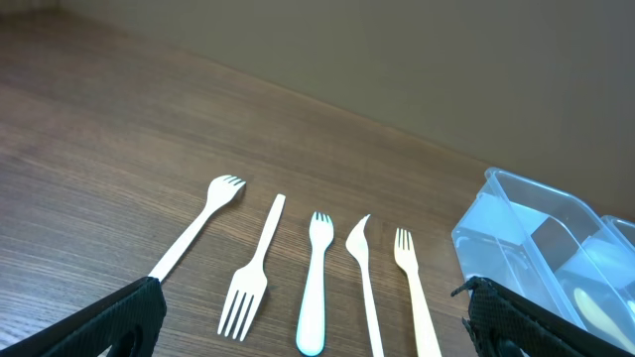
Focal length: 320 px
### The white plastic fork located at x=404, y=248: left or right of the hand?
right

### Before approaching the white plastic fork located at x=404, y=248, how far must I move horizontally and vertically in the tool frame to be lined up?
3.8 in to the right, 6.1 in down

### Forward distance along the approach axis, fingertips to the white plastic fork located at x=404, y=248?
8.6 in

